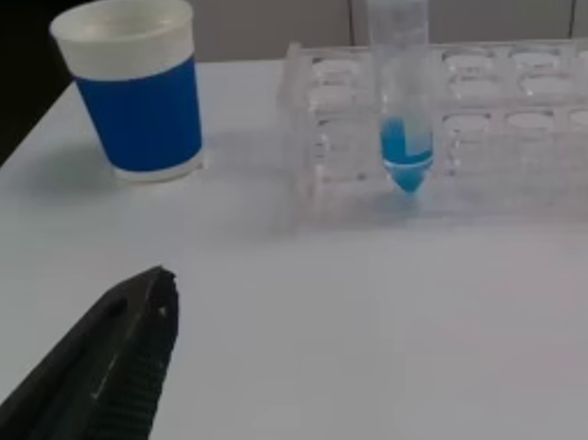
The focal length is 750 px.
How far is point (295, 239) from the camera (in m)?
0.411
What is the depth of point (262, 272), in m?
0.390
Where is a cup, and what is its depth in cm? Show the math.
Location: (144, 98)
Endpoints: (82, 93), (195, 83)
Apparent size = sqrt((195 - 82)**2 + (93 - 83)**2) = 113 px
True size ~ 6.3 cm
Distance from the camera = focal length * true size / apparent size = 750 * 6.3 / 113 = 41.8 cm
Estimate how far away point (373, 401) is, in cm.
31.9
